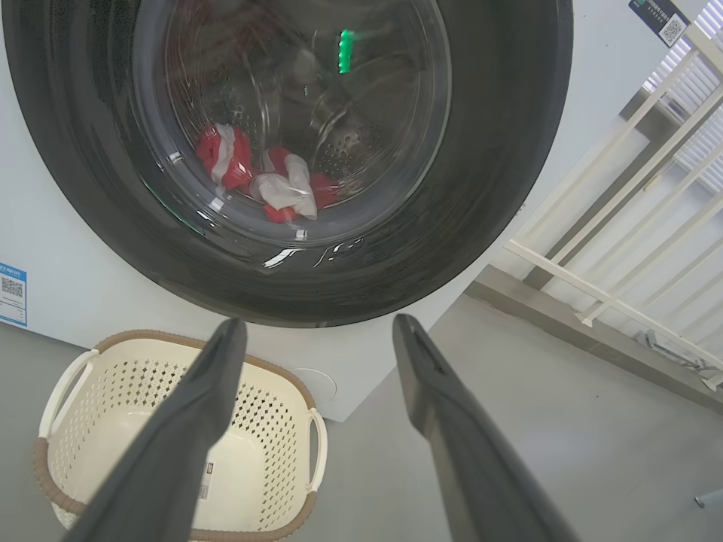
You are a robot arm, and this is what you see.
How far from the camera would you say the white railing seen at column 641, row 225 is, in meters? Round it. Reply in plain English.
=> The distance from the camera to the white railing seen at column 641, row 225 is 1.41 m.
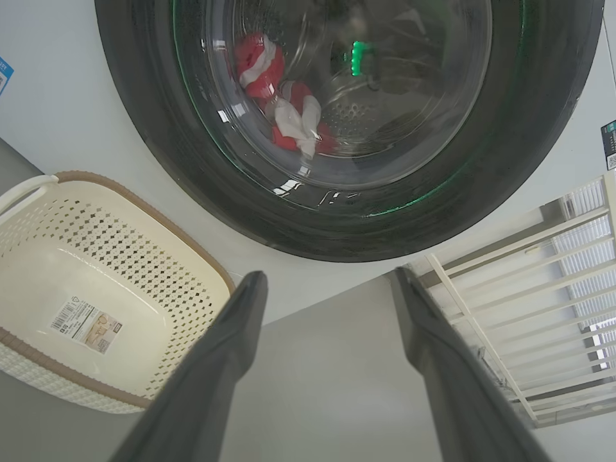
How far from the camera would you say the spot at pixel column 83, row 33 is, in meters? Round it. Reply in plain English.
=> The distance from the camera to the spot at pixel column 83, row 33 is 0.35 m.
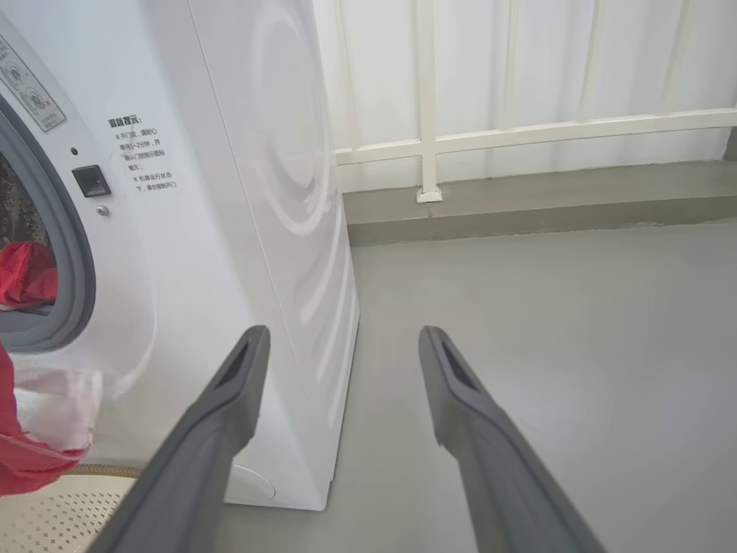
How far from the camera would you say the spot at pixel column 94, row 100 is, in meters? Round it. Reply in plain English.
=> The distance from the camera to the spot at pixel column 94, row 100 is 0.20 m.
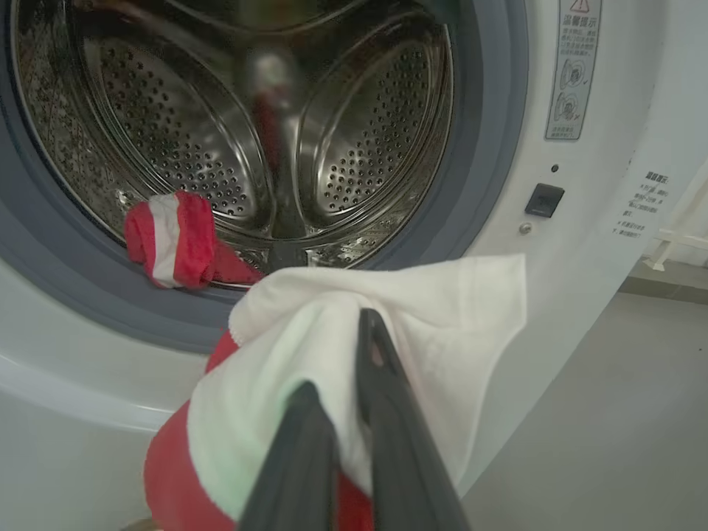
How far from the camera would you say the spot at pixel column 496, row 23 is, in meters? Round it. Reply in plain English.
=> The distance from the camera to the spot at pixel column 496, row 23 is 0.18 m.
